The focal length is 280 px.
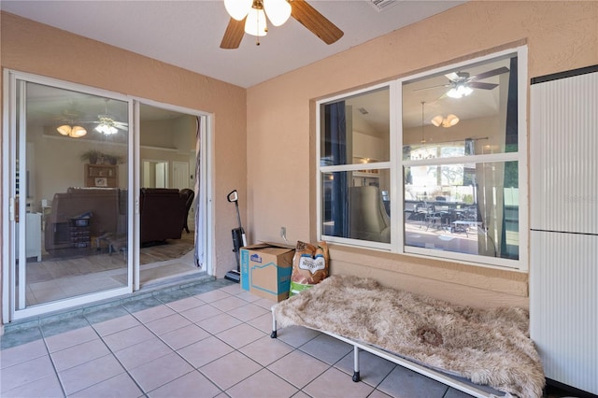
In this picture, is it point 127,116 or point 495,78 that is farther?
point 127,116

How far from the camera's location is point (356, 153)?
321 centimetres

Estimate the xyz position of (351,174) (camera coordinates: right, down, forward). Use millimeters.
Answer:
(617, -289, 3264)

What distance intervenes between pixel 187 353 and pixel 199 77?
3.21m

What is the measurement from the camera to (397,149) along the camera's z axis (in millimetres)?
2809

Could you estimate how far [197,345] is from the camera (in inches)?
87.1

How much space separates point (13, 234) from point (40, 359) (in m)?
1.17

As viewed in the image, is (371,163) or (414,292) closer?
(414,292)

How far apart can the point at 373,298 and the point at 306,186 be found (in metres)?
1.58

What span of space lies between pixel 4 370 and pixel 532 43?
14.2ft

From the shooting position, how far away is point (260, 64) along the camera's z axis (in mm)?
3391

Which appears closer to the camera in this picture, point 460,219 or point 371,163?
point 460,219

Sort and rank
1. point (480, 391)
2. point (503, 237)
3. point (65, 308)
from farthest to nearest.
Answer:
point (65, 308) → point (503, 237) → point (480, 391)

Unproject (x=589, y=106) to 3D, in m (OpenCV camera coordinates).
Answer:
(1.54, -0.49, 1.48)

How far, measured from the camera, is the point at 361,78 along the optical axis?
2928 millimetres

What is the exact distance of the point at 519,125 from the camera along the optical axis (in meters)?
2.15

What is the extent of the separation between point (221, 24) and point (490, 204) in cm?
284

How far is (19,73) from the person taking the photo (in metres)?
2.48

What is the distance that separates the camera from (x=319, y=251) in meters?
3.11

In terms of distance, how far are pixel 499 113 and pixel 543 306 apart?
1506 mm

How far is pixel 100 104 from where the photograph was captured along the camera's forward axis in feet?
9.85

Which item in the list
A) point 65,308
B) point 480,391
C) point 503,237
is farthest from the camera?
point 65,308

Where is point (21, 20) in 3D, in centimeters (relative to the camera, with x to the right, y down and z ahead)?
(-242, -157, 245)
